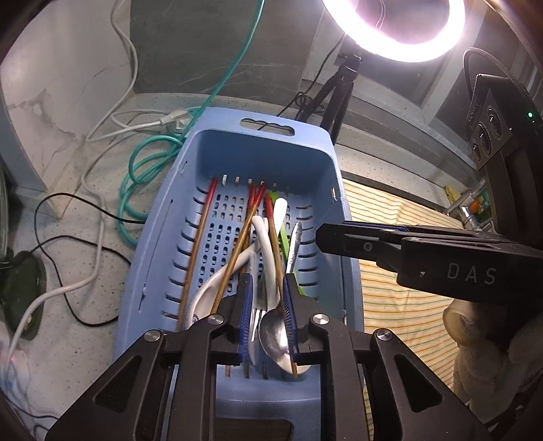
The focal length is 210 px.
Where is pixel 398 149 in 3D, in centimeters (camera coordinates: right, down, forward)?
(31.1, -18.3, 40.4)

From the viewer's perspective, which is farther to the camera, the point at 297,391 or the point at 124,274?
the point at 124,274

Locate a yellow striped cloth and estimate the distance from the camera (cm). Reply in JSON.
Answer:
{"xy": [396, 302], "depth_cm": 20.6}

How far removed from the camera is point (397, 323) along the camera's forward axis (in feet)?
0.629

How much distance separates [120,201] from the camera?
0.238m

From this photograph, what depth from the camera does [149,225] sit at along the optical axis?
146 millimetres

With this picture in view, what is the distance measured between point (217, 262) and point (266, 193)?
0.378 ft

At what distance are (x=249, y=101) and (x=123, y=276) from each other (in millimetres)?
369

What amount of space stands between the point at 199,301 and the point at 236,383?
3.12 inches

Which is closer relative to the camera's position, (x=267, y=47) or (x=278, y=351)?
(x=278, y=351)

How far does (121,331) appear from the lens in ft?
0.334

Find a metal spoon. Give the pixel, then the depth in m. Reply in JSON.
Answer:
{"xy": [275, 336], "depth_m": 0.160}

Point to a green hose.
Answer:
(136, 170)

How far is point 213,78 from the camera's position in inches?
12.59

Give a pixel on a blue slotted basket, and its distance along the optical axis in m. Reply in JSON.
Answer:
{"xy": [326, 176], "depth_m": 0.248}

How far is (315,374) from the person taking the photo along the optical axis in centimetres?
15.6

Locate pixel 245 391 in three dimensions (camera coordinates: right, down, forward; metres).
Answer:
(-0.016, 0.119, 0.114)

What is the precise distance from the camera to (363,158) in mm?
415

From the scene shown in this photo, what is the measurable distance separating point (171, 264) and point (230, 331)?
139 millimetres

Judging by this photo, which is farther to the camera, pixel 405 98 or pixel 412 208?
pixel 405 98

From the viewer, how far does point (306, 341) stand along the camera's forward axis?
0.072 m
